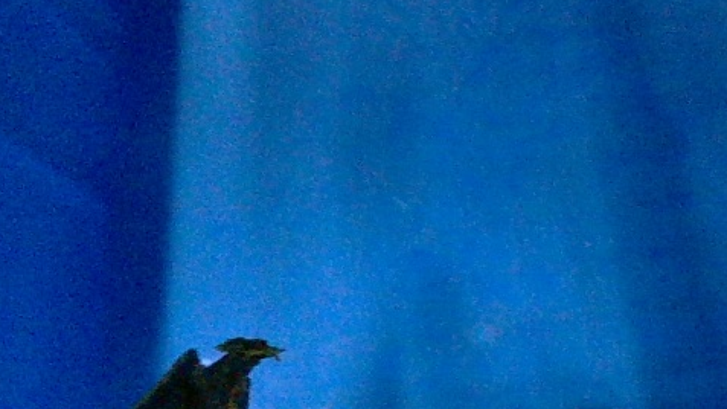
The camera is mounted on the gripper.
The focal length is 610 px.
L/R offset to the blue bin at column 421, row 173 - 2.2 centimeters left.
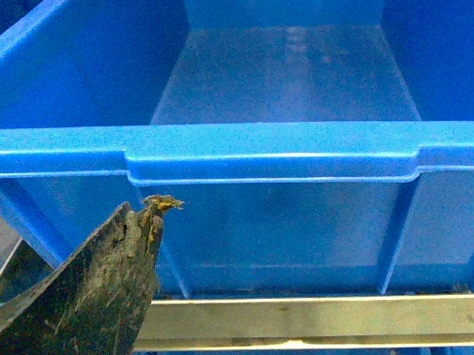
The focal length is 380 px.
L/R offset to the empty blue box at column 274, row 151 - 1.5 centimeters left.
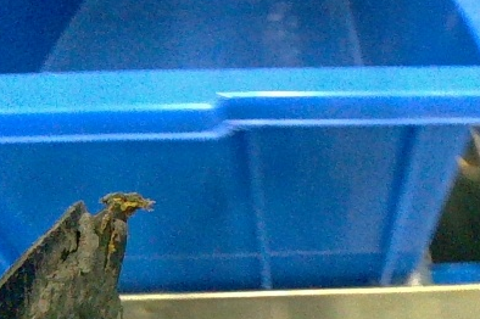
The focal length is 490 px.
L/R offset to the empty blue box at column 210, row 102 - 3.6 centimeters left.
